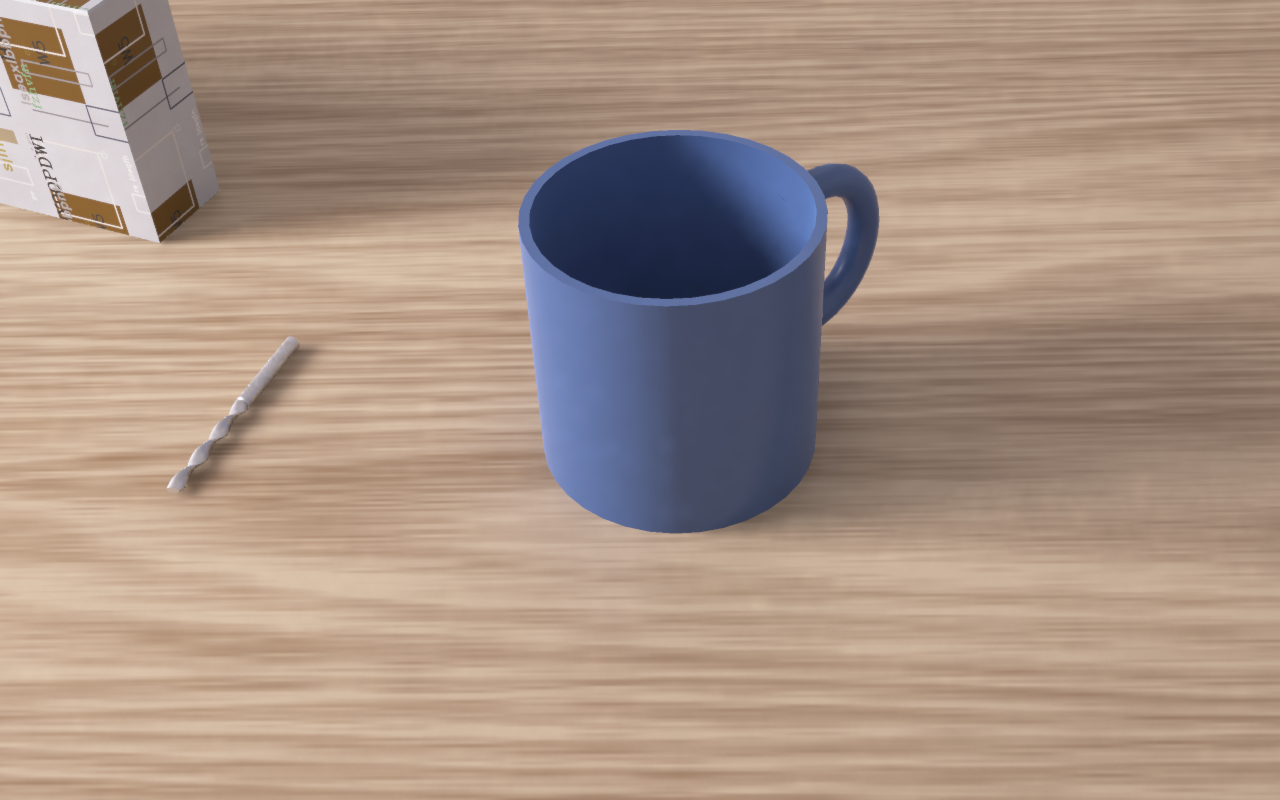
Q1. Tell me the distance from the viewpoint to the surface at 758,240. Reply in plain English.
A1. Its depth is about 44.3 cm.

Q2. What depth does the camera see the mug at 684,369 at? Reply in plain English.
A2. The camera is 38.3 cm from the mug at 684,369.

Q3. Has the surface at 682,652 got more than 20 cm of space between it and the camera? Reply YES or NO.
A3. YES

